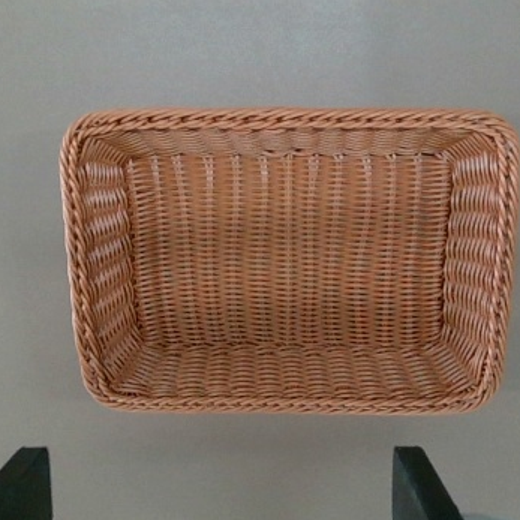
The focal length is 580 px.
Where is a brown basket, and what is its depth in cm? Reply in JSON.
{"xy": [273, 260], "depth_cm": 50.4}
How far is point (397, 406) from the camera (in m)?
0.468
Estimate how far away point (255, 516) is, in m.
0.565
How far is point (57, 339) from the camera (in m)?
0.529
